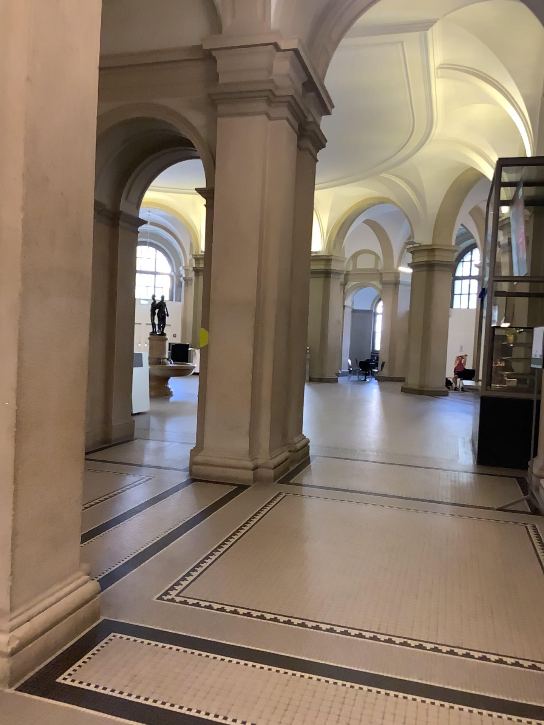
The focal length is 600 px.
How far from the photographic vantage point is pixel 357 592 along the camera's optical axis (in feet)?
12.3

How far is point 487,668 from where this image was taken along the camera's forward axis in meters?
2.96

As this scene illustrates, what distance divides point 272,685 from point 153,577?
1328 mm

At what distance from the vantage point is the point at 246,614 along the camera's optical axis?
133 inches

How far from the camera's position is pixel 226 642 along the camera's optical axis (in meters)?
3.07

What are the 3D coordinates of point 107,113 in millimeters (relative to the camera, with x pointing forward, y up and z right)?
(3348, 1339, -905)

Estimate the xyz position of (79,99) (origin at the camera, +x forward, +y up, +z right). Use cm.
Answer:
(292, 124, -93)

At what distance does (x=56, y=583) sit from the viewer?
299cm

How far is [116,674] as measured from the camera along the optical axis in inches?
108

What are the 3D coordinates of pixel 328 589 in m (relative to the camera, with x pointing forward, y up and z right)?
(3.78, -1.47, 0.36)

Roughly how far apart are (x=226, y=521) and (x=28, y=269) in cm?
294

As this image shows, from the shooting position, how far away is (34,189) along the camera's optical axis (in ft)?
9.10

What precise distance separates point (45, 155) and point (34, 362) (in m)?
0.96

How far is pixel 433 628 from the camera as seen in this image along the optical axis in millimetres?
3342

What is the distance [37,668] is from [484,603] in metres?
2.57

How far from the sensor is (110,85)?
329 centimetres
